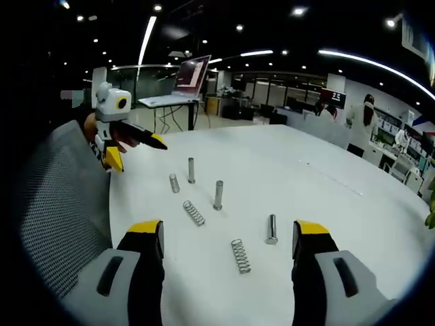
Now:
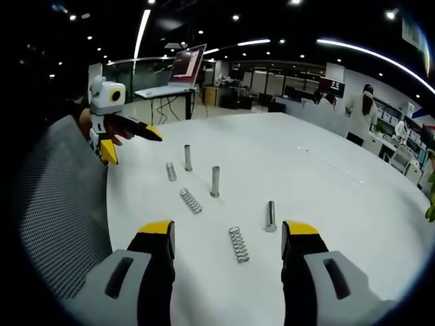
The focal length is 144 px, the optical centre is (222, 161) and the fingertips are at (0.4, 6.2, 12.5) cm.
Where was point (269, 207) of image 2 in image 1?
[270, 221]
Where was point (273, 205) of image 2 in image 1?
[274, 218]
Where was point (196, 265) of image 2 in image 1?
[198, 275]
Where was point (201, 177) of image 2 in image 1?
[204, 189]
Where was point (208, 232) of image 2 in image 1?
[210, 244]
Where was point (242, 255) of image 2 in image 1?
[244, 266]
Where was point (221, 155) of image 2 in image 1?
[223, 167]
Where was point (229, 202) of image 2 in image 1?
[232, 214]
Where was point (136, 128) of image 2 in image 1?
[141, 136]
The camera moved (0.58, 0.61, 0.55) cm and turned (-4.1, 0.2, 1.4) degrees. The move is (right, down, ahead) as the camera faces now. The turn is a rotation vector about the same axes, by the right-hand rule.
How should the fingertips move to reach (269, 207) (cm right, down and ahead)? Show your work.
Match in image 1: (270, 221)
Lens distortion: small
Corrected for the turn = (270, 221) rotated by (4.1, -0.2, -1.4) degrees = (269, 208)
Parallax in y = 208 − 207 = 1 px, too small to triangulate
Depth ≈ 22.2 cm
Right of the camera ≈ 7.8 cm
Down from the camera ≈ 7.7 cm
From the fingertips = (right, down, depth) − fingertips = (7.8, 7.7, 22.2) − (0.4, 6.2, 12.5) = (7.4, 1.5, 9.7) cm
Between the fingers? no
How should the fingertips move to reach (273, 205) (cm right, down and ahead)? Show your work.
Match in image 1: (274, 218)
Lens distortion: small
Corrected for the turn = (274, 218) rotated by (4.1, -0.2, -1.4) degrees = (273, 205)
Parallax in x = 273 − 273 = 0 px, too small to triangulate
Depth ≈ 22.5 cm
Right of the camera ≈ 8.6 cm
Down from the camera ≈ 7.4 cm
From the fingertips = (right, down, depth) − fingertips = (8.6, 7.4, 22.5) − (0.4, 6.2, 12.5) = (8.2, 1.2, 10.0) cm
Between the fingers? no
